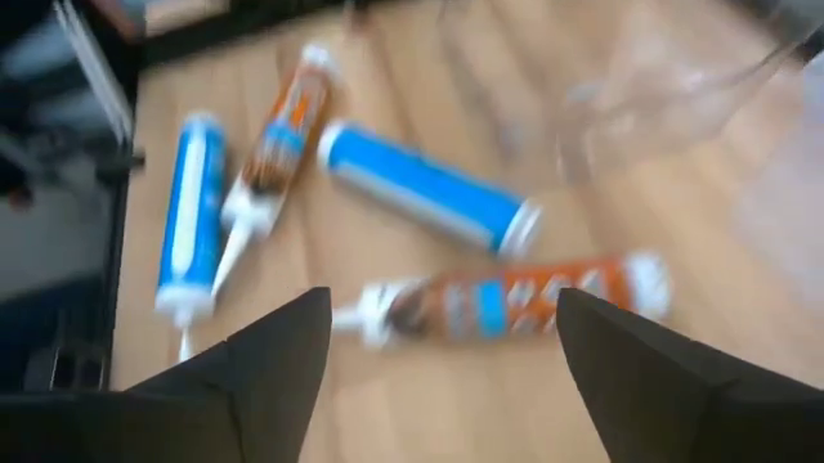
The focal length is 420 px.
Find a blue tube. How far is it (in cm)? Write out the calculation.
Pixel: (487, 216)
Opposite edges: (415, 215), (438, 163)
Size in the image = √((438 - 415)² + (215 - 163)²) = 57 px
True size ≈ 5.0 cm
Distance from the camera = focal length · true size / size in the image = 420 · 5.0 / 57 = 36.8 cm
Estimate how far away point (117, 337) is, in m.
0.39
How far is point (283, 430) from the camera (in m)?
0.07
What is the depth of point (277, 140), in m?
0.41
